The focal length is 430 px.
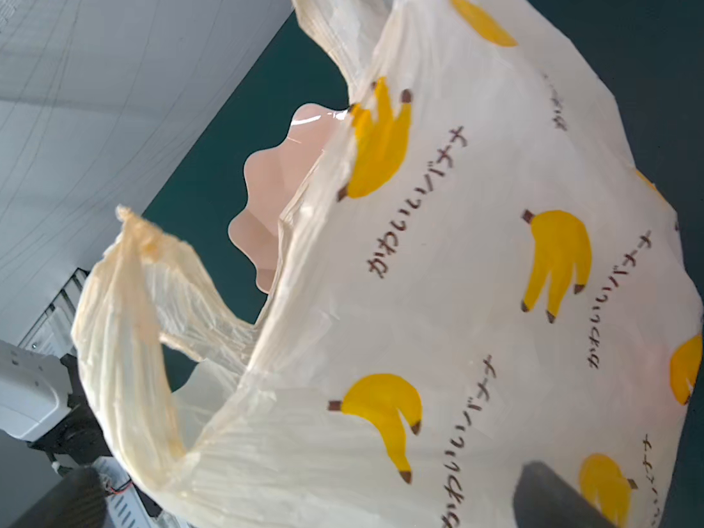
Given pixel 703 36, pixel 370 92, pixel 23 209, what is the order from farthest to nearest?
pixel 23 209 → pixel 703 36 → pixel 370 92

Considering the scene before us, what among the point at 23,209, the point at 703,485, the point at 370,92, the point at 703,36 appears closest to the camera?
the point at 370,92

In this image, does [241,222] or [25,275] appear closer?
[241,222]

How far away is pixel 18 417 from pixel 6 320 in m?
0.462

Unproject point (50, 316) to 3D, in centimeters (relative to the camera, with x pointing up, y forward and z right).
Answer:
(-8.9, 71.7, -55.2)

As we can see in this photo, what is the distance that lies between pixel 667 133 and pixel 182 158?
0.684m

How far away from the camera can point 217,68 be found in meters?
0.726

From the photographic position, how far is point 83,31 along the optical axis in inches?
22.08

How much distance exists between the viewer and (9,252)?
2.082 ft

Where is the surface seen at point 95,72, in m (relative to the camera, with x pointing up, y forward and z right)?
(0.271, 0.596, -0.389)

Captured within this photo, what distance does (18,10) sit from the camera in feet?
1.640

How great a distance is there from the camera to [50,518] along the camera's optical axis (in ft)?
0.238

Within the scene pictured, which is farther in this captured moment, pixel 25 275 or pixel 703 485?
pixel 25 275

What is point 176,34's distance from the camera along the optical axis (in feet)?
2.137

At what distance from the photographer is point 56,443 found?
395 millimetres

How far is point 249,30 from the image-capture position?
2.404ft

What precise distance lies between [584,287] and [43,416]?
43.8 cm

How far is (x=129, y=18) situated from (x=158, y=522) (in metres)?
0.645

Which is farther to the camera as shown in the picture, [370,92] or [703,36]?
[703,36]

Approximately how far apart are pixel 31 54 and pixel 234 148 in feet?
1.007

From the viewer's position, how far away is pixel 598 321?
20.9 cm

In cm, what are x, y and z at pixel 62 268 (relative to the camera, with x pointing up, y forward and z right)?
(-0.8, 70.9, -52.3)

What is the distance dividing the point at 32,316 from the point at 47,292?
0.054m
